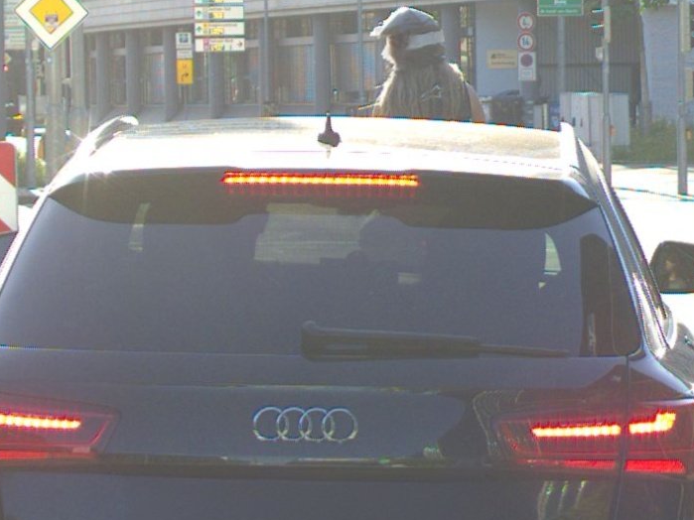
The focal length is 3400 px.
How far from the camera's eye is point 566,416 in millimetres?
6655

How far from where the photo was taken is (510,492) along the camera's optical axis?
662 centimetres

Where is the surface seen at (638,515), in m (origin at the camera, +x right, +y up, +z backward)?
(0.57, -0.49, -6.63)

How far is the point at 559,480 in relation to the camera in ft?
21.7

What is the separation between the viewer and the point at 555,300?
6.81 m

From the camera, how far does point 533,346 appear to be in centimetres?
662

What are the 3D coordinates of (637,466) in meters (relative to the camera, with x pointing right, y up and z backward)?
(0.57, -0.40, -6.62)

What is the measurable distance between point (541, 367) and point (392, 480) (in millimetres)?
428

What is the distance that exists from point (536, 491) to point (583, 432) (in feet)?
0.49

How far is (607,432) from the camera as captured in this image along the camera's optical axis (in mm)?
6585

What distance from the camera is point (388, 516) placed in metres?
6.55

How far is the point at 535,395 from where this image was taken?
21.6ft

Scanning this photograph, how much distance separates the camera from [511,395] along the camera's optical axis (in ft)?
21.4

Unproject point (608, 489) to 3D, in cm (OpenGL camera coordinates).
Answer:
(50, -44, -658)
